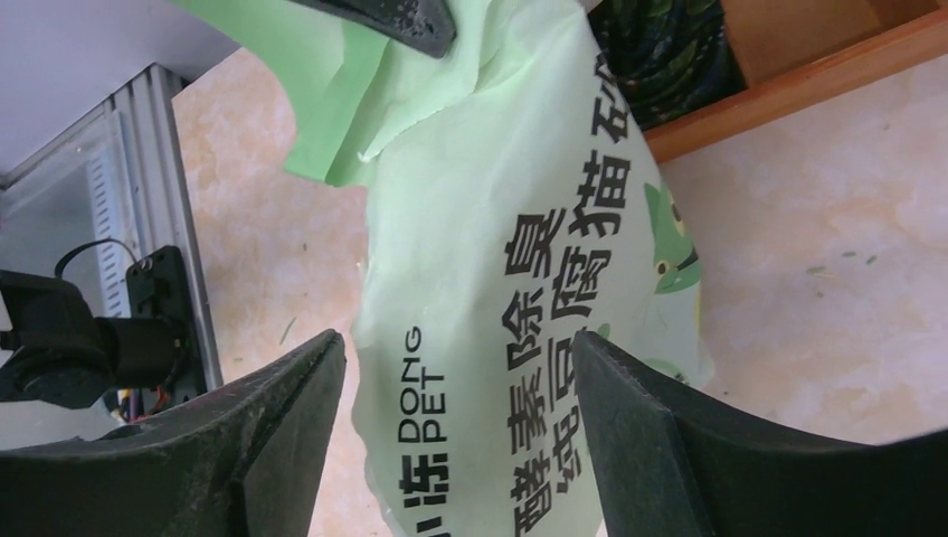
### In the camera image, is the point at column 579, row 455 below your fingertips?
Yes.

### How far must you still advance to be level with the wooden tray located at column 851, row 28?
7.9 in.

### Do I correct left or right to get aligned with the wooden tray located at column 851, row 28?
Right.

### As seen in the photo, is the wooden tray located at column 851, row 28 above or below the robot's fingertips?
Above.

